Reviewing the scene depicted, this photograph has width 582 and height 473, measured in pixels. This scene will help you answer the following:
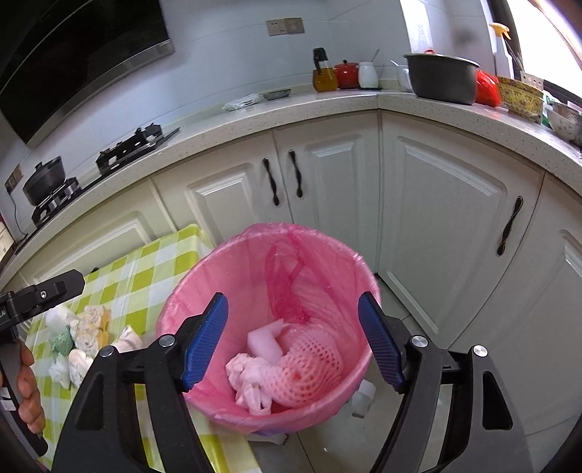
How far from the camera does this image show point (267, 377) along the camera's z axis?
238 millimetres

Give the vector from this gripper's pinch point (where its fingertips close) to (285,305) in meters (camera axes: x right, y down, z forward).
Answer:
(-0.012, 0.075, 0.246)

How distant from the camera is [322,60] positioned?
2.004 ft

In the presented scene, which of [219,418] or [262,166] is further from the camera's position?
[262,166]

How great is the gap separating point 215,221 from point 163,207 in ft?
0.450

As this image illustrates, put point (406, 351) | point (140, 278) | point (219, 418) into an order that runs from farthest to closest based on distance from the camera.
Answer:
point (140, 278) → point (219, 418) → point (406, 351)

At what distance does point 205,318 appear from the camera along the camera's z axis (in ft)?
0.294

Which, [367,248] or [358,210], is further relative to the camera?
[367,248]

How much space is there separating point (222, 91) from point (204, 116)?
0.139 meters

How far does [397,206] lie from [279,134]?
1.292 feet

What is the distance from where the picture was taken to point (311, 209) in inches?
24.17

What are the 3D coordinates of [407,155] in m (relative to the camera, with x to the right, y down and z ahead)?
(0.288, -0.212, 0.477)

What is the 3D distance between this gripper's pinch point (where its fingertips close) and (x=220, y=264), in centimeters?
19.3

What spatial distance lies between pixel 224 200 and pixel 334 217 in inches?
12.74

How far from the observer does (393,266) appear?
0.757 m

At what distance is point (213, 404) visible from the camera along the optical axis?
0.473ft

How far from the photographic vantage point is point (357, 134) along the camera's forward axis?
522 millimetres

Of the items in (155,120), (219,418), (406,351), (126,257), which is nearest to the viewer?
(406,351)

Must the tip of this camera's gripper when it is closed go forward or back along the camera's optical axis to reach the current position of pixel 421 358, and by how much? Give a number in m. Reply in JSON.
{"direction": "back", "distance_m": 0.067}

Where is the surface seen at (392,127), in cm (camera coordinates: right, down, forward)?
(25.6, -28.9, 47.9)

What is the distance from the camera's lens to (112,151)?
1.616ft

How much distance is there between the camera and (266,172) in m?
0.509

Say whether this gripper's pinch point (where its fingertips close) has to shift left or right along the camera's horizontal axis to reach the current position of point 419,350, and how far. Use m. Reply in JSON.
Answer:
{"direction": "right", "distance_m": 0.045}

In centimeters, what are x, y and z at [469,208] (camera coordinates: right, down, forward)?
(35.9, -6.6, 34.9)

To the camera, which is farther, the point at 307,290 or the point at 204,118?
the point at 204,118

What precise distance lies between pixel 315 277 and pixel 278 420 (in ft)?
0.703

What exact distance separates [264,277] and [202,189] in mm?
280
